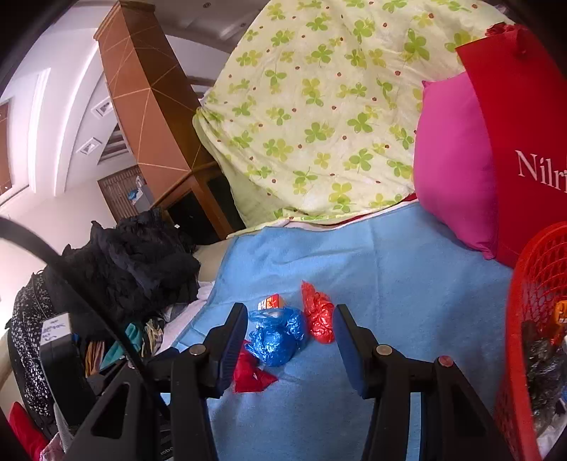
how far the surface at column 455, row 213 from the surface at column 286, row 431
Use centimeters.
Answer: 44.6 centimeters
ok so the surface at column 455, row 213 and the surface at column 211, row 148, which one is further away from the camera in this shot
Answer: the surface at column 211, row 148
Straight-line distance, the surface at column 211, row 148 to the surface at column 300, row 166, in centimeters?
Answer: 50.9 centimeters
Which is farther from the spot the photo was taken from, the surface at column 436, row 205 or the surface at column 286, row 431?
Answer: the surface at column 436, row 205
Compute the depth of the surface at column 324, row 273 in camera coordinates. Use centimeters.
Answer: 48.4 centimeters
is the surface at column 300, row 166 further away than 52 centimeters from cam
Answer: yes
How far apart are the surface at column 464, row 327 and the surface at column 436, row 205 in real space, point to point, in centimeters?
Answer: 29.1 centimeters
